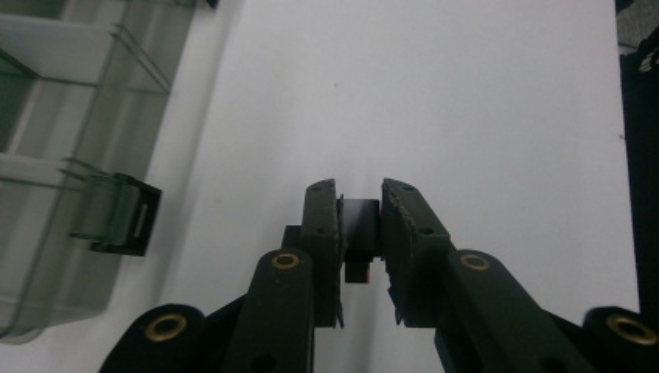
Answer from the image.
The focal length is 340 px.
Depth reading at the small black block at pixel (358,226)? Report lengths in inches. Tell me briefly.

About 3.6 inches.

please estimate depth for the point at (76,111)
Report lengths in inches. Tell me briefly.

5.9 inches.

Please report the distance between the lens and the point at (495,140). Report lengths in inches. Tell me briefly.

About 5.9 inches from the camera.

Work out how far the black latch at pixel (123,223) is from the small black block at pixel (358,226). Report lengths in inches. Tell me briefly.

I get 3.3 inches.

Tell me the distance from the camera to the black latch at pixel (123,223). Report lengths in inches. Tell me briefly.

Depth: 4.6 inches.

Please verify whether the lens is less than 2 inches from the point at (139,266). Answer yes or no.

No.

Kindly provide the distance between the point at (519,111) and the point at (139,266). Report lengths in inches. Tell me briefly.

About 7.1 inches apart.

